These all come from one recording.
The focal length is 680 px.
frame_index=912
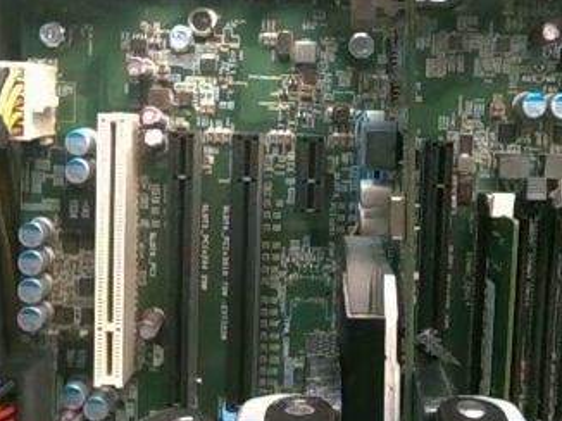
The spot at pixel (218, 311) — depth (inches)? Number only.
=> 9.1
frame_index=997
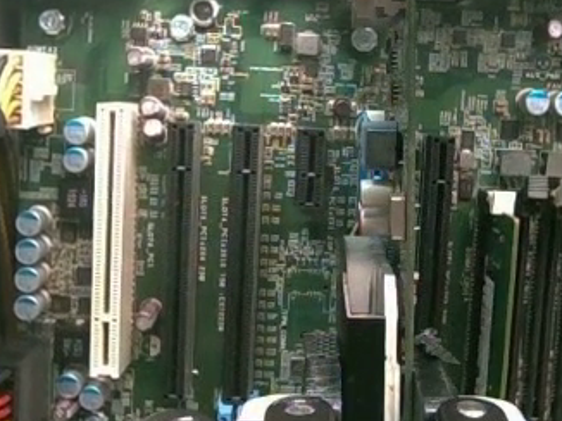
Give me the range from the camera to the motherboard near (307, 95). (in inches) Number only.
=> 8.6
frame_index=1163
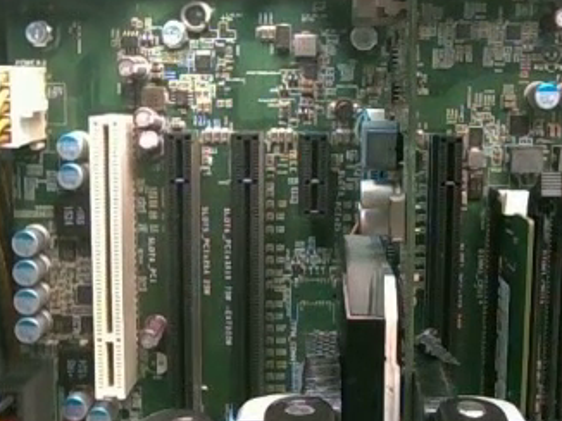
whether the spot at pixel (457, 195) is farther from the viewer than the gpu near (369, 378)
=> yes
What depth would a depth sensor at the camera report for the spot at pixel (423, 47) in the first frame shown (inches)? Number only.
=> 8.5
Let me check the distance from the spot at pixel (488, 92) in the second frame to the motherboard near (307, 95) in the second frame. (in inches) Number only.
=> 2.3
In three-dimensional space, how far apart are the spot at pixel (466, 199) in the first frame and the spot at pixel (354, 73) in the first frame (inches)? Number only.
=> 2.2
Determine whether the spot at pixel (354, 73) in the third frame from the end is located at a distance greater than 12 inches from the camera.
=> no
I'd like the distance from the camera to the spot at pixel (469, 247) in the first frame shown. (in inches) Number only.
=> 8.8
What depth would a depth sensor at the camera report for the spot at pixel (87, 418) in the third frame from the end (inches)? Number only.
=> 9.3
